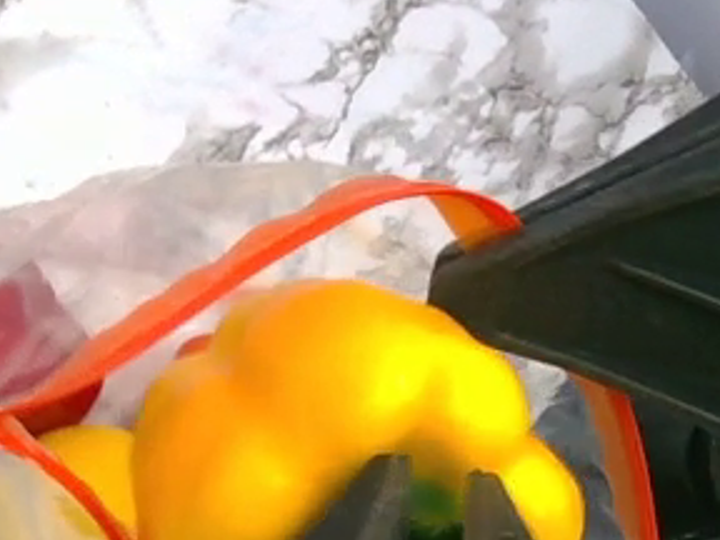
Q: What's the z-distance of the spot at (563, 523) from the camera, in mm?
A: 159 mm.
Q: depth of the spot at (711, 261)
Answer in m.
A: 0.169 m.
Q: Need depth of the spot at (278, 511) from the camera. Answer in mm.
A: 147 mm.
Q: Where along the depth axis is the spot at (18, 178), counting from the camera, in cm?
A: 41.9 cm.
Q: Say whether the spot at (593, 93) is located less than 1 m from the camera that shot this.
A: Yes.
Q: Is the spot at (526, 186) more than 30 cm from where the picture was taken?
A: Yes.
